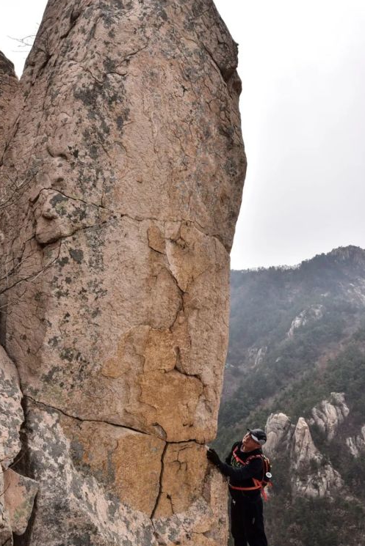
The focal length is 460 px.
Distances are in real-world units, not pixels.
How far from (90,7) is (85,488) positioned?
390cm

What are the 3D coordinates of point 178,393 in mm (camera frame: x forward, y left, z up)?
(3932, 39, -1007)

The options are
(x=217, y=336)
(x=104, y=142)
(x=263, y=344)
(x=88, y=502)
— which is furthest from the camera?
(x=263, y=344)

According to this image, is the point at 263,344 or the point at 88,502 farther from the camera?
the point at 263,344

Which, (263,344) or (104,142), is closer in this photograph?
(104,142)

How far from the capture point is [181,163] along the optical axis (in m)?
4.06

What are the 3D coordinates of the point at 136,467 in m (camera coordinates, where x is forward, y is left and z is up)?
(3.57, 0.34, -1.46)

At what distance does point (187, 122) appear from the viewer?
4.18 m

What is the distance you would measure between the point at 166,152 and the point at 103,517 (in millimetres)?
2827

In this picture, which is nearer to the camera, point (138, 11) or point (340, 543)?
point (138, 11)

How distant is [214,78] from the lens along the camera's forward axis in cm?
450

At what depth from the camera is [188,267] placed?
4.07 m

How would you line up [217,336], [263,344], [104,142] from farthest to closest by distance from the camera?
[263,344] > [217,336] > [104,142]

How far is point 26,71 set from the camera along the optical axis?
447cm

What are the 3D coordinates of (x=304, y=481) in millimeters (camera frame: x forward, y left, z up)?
(28261, -7158, -12270)

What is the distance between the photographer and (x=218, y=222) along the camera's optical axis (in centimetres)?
442

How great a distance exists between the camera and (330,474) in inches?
1110

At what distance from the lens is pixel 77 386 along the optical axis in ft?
11.0

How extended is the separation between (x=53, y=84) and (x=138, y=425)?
292cm

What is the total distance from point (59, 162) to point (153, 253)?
1045mm

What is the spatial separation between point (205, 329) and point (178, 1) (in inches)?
124

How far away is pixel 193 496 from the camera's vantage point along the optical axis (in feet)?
13.1

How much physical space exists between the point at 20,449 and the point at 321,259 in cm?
7839
